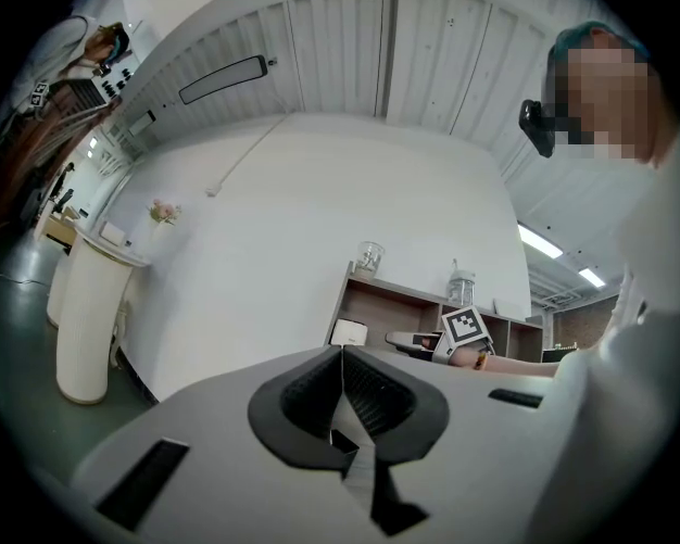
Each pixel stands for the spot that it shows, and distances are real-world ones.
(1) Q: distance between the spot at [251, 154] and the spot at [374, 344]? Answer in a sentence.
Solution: I get 57 inches.
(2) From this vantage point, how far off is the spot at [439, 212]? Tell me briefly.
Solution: 29 inches or so.
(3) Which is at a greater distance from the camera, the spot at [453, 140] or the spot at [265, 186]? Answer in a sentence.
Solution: The spot at [453, 140], it's more distant.
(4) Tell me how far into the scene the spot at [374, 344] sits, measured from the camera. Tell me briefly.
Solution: Approximately 22 inches.
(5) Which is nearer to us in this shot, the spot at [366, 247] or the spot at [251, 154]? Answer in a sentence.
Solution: That's the spot at [366, 247].
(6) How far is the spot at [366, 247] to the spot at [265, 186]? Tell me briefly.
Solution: Around 29 inches, point to point.
